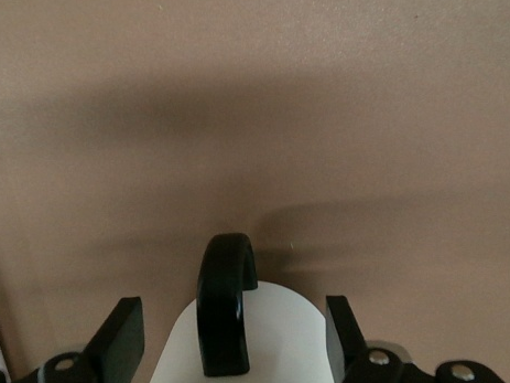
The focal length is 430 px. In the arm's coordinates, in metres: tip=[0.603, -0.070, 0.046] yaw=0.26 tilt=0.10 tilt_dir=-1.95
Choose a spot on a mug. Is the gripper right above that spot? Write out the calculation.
Mug: at (280, 354)
Going straight down, the gripper lands at: (233, 312)
Gap right in the image ≈ 0.017 m
Gap up in the image ≈ -0.020 m
Image right, in the arm's axes = (cos(yaw), sin(yaw)) = (cos(0.26), sin(0.26)) = (0.966, 0.257)
Image up, in the arm's axes = (-sin(yaw), cos(yaw)) = (-0.257, 0.966)
Move = gap right × image right + gap up × image up = 0.017 × (0.966, 0.257) + (-0.020) × (-0.257, 0.966) = (0.022, -0.015) m
Goal = tip + move = (0.603, -0.070) + (0.022, -0.015) = (0.625, -0.085) m
Length of the move = √(0.022² + (-0.015)²) = 0.027 m
Lined up (within 0.02 m)? 0.027 ≥ 0.02, so no
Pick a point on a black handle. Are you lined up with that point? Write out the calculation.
Black handle: at (226, 304)
Going straight down, the gripper lands at: (233, 312)
Gap right in the image ≈ -0.001 m
Gap up in the image ≈ 0.013 m
Image right, in the arm's axes = (cos(yaw), sin(yaw)) = (cos(0.26), sin(0.26)) = (0.966, 0.257)
Image up, in the arm's axes = (-sin(yaw), cos(yaw)) = (-0.257, 0.966)
Move = gap right × image right + gap up × image up = -0.001 × (0.966, 0.257) + 0.013 × (-0.257, 0.966) = (-0.004, 0.012) m
Goal = tip + move = (0.603, -0.070) + (-0.004, 0.012) = (0.599, -0.058) m
Length of the move = √((-0.004)² + 0.012²) = 0.013 m
Lined up (within 0.02 m)? 0.013 < 0.02, so yes
